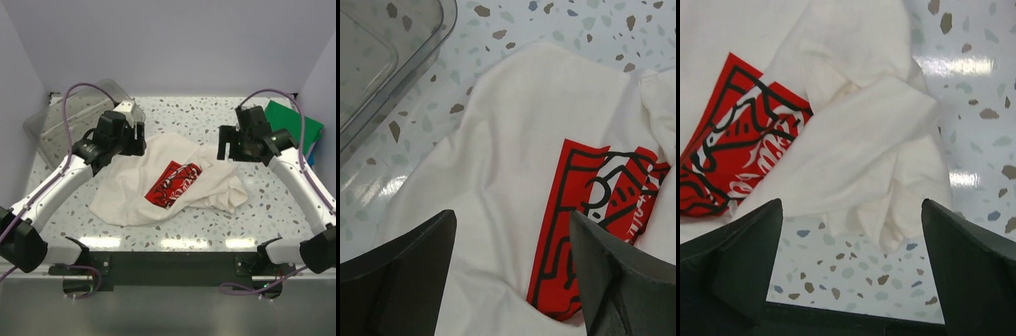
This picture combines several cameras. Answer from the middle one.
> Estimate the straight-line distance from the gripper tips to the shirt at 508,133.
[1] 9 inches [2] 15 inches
1
